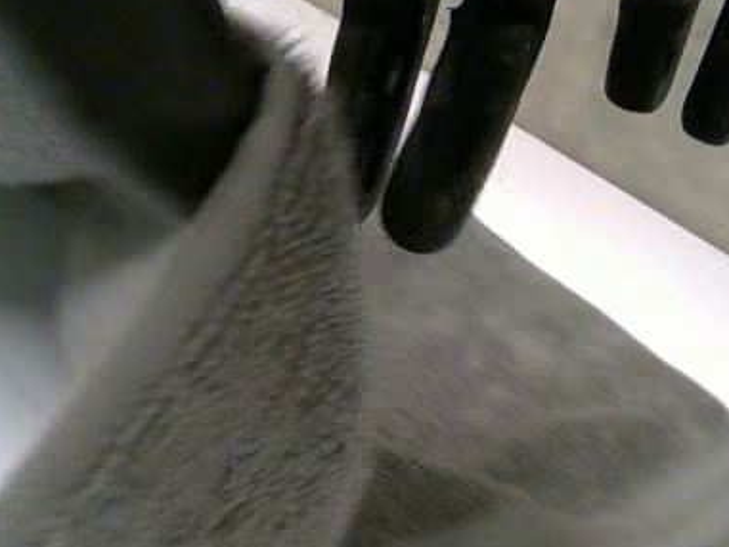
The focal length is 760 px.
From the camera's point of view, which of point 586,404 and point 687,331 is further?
point 687,331

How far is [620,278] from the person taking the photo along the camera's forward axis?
47.8 cm

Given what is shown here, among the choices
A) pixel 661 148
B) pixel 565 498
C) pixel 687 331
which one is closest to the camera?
pixel 565 498

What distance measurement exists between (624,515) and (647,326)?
0.635 feet

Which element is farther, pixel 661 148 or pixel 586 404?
pixel 661 148

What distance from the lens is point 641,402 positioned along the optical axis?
0.317 m

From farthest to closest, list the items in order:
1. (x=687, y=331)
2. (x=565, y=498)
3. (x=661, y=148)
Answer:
1. (x=661, y=148)
2. (x=687, y=331)
3. (x=565, y=498)

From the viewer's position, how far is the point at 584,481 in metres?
0.267

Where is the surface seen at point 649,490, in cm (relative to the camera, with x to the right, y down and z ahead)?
(10.7, 8.2, 27.3)

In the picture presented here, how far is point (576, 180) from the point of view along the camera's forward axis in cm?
63.4

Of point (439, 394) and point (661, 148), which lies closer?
point (439, 394)

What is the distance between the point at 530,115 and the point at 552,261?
0.286m

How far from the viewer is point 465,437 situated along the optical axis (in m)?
0.269

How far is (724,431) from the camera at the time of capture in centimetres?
32.3

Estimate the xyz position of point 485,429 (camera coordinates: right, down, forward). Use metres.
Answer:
(0.045, 0.058, 0.276)

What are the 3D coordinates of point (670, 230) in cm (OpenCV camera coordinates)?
(25.4, -3.6, 61.2)

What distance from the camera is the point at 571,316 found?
0.357 m

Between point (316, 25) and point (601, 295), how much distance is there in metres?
0.464

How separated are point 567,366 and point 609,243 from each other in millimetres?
233

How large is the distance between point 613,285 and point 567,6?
1.040ft

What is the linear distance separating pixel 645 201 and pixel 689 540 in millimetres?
443

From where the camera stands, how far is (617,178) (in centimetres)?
66.3

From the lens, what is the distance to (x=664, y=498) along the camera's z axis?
0.272m
